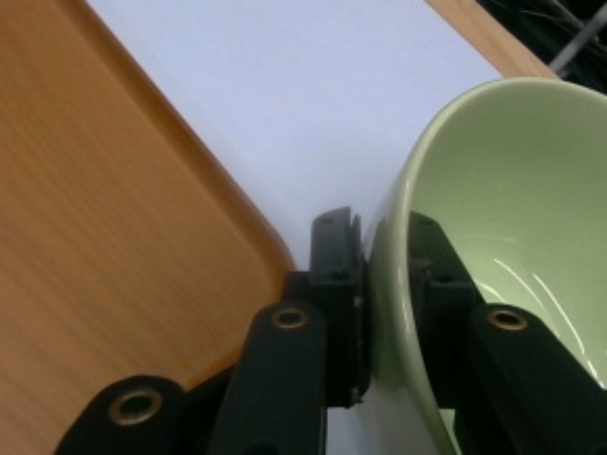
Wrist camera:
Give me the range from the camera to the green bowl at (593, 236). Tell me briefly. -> 16.4 cm, roughly.
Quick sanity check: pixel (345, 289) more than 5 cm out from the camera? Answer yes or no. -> yes
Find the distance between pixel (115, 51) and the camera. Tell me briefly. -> It's about 21.7 cm away.
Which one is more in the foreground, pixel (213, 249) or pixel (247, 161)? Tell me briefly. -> Pixel (213, 249) is nearer the lens.
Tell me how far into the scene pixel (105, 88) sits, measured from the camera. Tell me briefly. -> About 21.2 cm.
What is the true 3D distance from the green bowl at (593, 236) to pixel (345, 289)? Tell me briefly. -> Just about 13.3 cm.
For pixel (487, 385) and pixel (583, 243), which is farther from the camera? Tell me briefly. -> It's pixel (583, 243).
